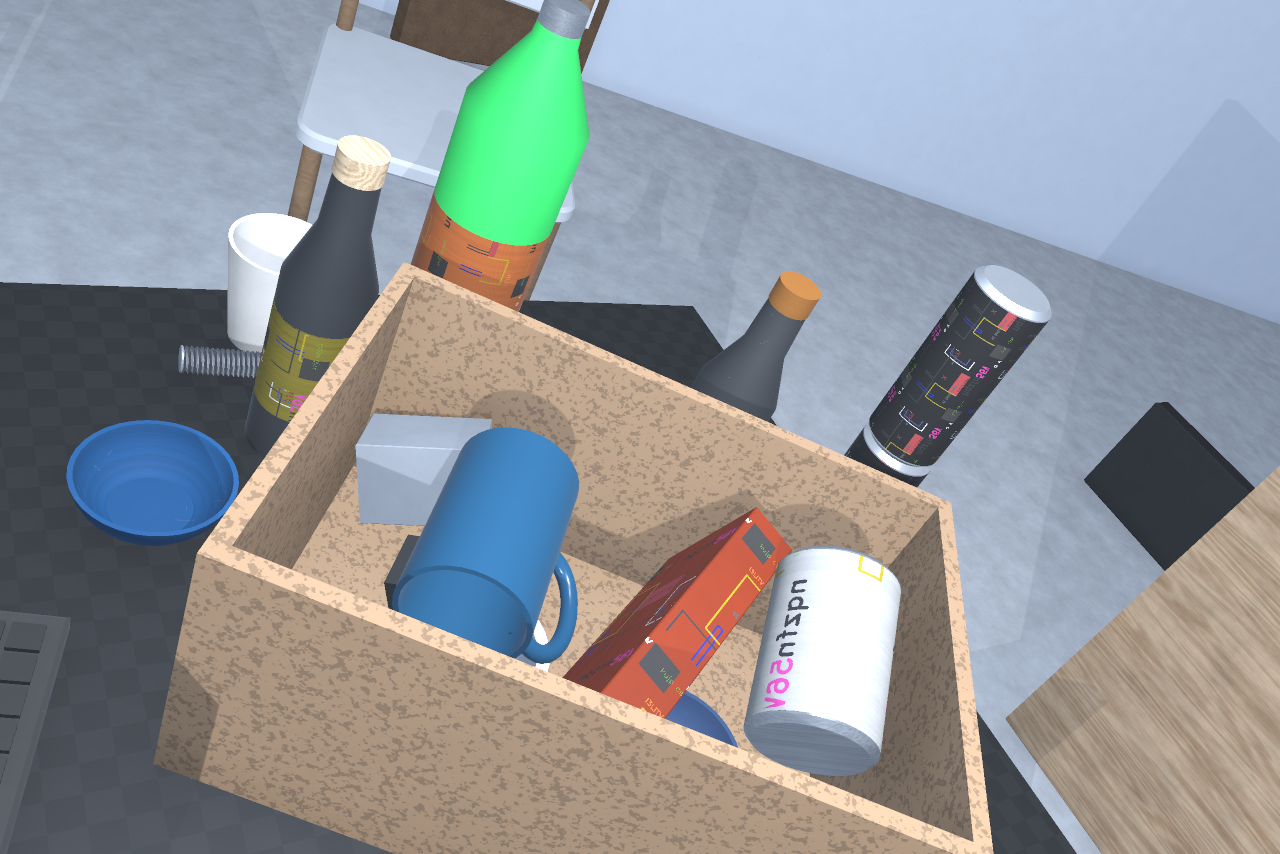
In the depth comparison of the mug at <498, 542> and the bottle at <510, 162>, the closer one is the mug.
The distance between the lens and the point at <198, 378> is 74.6 centimetres.
Subtracting the depth of the point at <216, 274> from that of the point at <1081, 0> gives 129.4 centimetres.
Measured from the camera, the point at <1046, 30> sits behind the point at <908, 477> by 259.9 centimetres.
The distance from the camera to the block at <408, 464> is 65.2 centimetres.
Measured from the camera, the point at <770, 649> is 58.6 centimetres away.
Relative to the camera, the point at <263, 521> sits at a depth of 49.7 centimetres.
